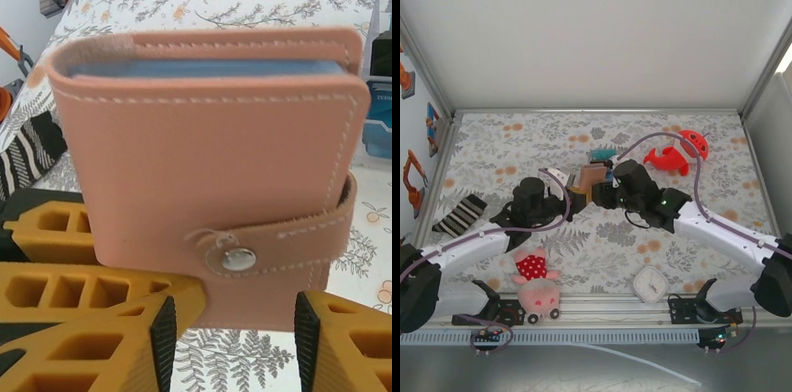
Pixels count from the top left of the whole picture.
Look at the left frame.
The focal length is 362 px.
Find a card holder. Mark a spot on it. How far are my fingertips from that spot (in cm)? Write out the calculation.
Where the fingertips would meet: pixel (235, 310), depth ≈ 9.4 cm
Card holder: pixel (214, 161), depth ≈ 8.6 cm
Forward = object depth - fingertip depth = 8.6 - 9.4 = -0.8 cm
Right of the fingertips ≈ -0.5 cm
Down from the fingertips ≈ -3.8 cm
Straight-line distance = √(forward² + right² + down²) = √((-0.8)² + (-0.5)² + (-3.8)²) = 3.9 cm
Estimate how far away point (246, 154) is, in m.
0.09
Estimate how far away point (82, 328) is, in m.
0.07
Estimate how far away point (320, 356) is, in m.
0.07
